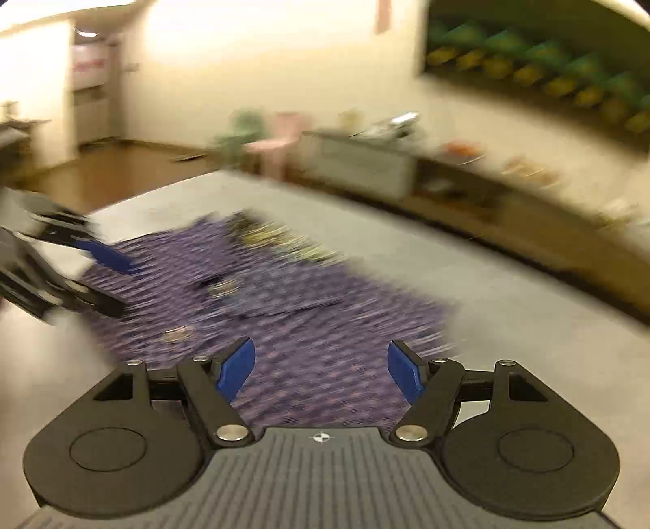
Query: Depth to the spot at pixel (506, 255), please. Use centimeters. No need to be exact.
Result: 145 centimeters.
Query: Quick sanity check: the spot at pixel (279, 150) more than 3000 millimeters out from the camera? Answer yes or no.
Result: No.
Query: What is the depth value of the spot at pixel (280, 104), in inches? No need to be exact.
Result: 87 inches.
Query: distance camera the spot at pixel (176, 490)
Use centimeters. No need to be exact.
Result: 4 centimeters.
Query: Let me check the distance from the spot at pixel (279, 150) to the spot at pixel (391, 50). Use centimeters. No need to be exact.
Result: 110 centimeters.
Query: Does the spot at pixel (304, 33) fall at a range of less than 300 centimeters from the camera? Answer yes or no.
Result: Yes.
